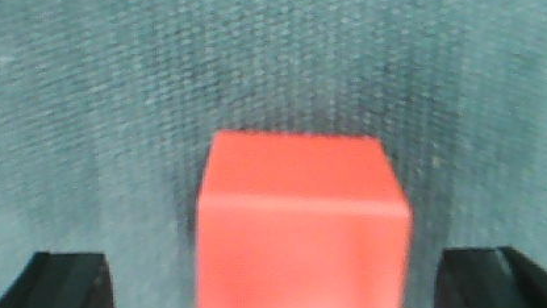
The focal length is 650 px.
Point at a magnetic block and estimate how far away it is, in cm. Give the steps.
Pixel: (303, 216)
Edges: (198, 255), (406, 265)
Size in the image = √((406 - 198)² + (265 - 255)²) = 208 px
Real size ≈ 3.6 cm
Distance = focal length × real size / size in the image = 650 × 3.6 / 208 = 11.2 cm
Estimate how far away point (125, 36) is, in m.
0.137
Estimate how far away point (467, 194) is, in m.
0.145
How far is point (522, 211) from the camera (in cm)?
14.5
